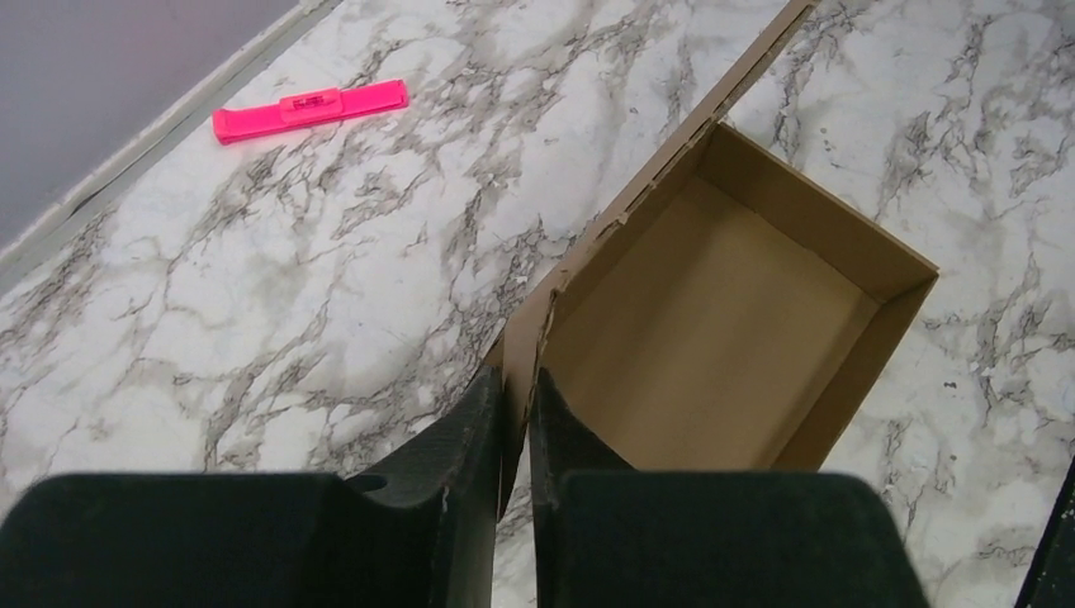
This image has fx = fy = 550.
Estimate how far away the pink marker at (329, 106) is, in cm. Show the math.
Physical size: about 16.0 cm
Edges: (213, 128), (406, 92)
Size in pixels = sqrt((406 - 213)^2 + (128 - 92)^2) = 196 px
Distance from the camera = focal length * physical size / size in pixels = 550 * 16.0 / 196 = 44.9 cm
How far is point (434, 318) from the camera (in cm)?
41.1
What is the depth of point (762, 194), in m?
0.423
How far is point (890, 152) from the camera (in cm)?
47.0
